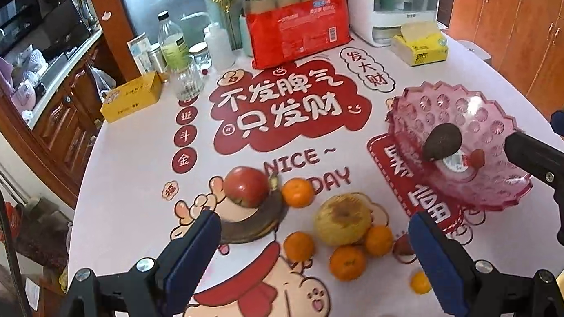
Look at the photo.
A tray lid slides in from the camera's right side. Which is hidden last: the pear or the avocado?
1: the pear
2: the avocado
1
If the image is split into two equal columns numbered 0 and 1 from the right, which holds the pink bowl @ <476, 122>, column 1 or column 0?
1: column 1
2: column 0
2
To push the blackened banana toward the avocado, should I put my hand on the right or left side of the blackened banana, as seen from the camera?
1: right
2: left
2
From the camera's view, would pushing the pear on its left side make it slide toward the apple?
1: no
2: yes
1
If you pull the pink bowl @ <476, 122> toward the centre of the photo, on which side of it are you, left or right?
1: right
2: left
2
